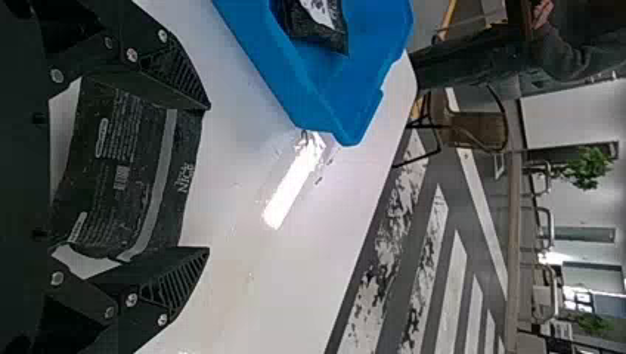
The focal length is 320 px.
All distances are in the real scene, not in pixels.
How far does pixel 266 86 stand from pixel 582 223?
9259 mm

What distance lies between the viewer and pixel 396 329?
7.279 feet

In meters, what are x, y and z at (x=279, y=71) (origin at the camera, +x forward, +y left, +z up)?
(0.317, 0.038, 0.103)

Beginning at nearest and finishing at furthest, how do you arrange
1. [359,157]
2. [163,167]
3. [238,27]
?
1. [163,167]
2. [238,27]
3. [359,157]

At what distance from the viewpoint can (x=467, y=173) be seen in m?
4.129

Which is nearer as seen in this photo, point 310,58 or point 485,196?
point 310,58

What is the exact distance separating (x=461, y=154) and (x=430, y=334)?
2.229 m

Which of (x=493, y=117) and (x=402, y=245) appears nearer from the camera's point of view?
(x=493, y=117)

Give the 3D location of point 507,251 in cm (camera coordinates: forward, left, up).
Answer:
(617.9, -367.0, -147.8)

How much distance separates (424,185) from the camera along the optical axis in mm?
2847

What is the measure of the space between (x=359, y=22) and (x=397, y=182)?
1.987 m

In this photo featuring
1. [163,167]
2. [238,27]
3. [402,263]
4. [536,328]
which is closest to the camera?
[163,167]

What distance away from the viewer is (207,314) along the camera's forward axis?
0.905 ft

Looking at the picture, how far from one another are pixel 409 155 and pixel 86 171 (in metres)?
2.595

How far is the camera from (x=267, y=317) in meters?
0.328

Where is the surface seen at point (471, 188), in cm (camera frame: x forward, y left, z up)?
(425.7, -204.8, -16.7)

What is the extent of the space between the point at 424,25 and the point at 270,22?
3.601 m

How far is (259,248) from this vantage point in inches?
12.84

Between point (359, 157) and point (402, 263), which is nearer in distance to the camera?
point (359, 157)

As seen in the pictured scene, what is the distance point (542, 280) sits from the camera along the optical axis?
7.437 metres

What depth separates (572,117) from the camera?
25.975ft

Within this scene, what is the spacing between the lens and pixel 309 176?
0.397 metres

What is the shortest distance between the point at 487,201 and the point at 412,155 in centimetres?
310.4
